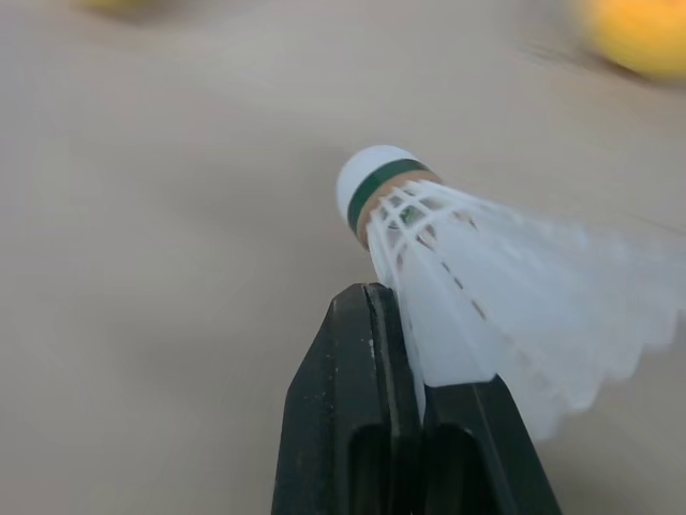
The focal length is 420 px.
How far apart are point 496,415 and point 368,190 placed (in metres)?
0.065

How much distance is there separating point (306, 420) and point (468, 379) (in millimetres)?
24

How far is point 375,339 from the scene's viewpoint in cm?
6.6

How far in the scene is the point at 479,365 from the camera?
0.207 feet

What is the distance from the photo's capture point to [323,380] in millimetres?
62

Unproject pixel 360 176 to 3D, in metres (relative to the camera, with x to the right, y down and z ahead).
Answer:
(0.004, -0.022, 0.111)

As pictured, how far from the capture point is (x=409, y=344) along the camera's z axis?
0.215 feet

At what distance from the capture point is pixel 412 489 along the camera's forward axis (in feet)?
0.193

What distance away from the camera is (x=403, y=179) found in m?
0.107

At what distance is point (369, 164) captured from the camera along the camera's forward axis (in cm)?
11.3

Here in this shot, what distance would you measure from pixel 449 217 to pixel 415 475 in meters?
0.058

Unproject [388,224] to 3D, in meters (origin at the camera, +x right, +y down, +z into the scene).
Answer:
(0.010, -0.008, 0.098)

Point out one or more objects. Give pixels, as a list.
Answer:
- shuttlecock (472, 279)

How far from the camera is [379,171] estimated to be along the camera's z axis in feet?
0.359
